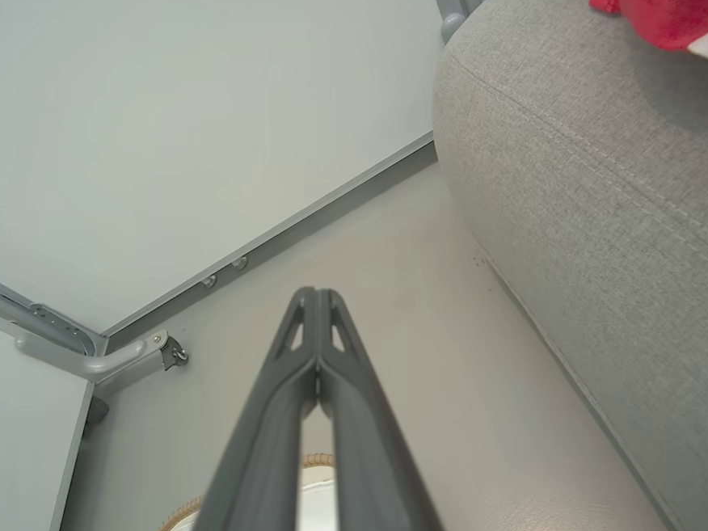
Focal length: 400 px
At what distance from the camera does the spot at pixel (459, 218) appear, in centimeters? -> 73.8
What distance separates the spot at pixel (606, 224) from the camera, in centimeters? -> 23.2
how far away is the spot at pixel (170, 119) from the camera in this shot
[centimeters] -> 66.3
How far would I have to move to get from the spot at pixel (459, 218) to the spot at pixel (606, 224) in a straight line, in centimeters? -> 51.2
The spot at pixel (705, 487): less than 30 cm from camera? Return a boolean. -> True
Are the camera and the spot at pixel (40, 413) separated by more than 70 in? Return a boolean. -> False
